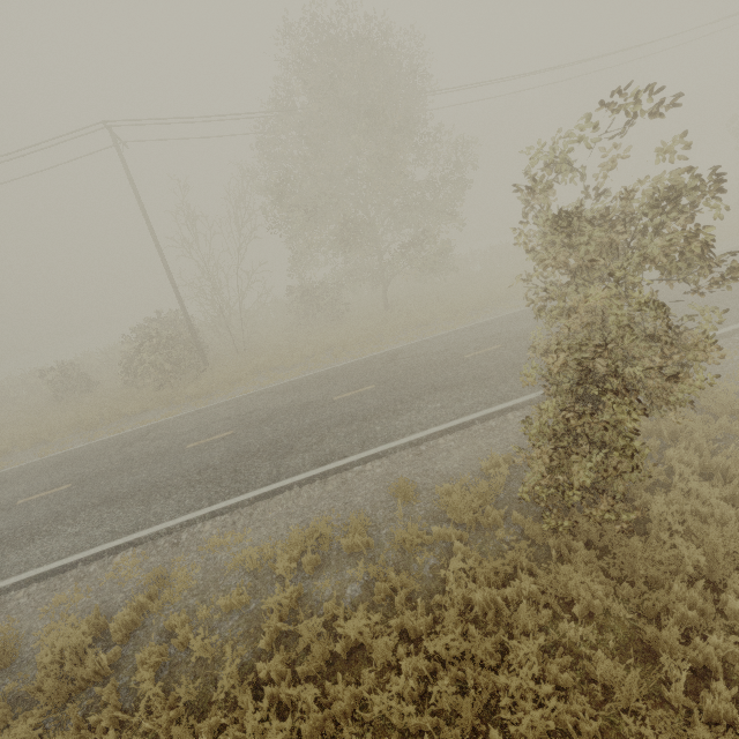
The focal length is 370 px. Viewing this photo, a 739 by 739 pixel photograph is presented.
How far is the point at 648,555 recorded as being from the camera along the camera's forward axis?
536cm

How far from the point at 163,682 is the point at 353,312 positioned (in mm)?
22631

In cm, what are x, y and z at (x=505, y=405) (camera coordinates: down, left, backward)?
(99, -370, -1008)

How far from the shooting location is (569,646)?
492 centimetres

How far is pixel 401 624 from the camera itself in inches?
219

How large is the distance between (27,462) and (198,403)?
20.8 ft

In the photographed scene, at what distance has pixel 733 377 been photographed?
9172 mm

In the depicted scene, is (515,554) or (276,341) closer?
(515,554)

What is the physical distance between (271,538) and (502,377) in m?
7.96

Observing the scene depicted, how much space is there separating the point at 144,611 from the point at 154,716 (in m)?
2.03

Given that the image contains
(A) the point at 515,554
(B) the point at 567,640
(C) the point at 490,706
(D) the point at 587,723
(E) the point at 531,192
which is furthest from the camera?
(A) the point at 515,554

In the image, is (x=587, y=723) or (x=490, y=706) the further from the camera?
(x=490, y=706)

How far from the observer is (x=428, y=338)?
16656 millimetres

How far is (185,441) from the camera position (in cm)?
1237

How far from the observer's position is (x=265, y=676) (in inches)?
207

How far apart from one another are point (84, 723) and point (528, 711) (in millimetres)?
6140

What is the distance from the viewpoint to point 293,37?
16797 mm

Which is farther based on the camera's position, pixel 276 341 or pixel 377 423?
pixel 276 341

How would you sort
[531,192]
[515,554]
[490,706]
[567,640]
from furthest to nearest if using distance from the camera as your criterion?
[515,554]
[531,192]
[567,640]
[490,706]

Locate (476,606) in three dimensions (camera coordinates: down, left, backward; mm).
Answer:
(3261, -1468, -5078)

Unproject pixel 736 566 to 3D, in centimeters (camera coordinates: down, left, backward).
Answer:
(270, -503, -507)

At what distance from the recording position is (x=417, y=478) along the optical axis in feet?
27.6
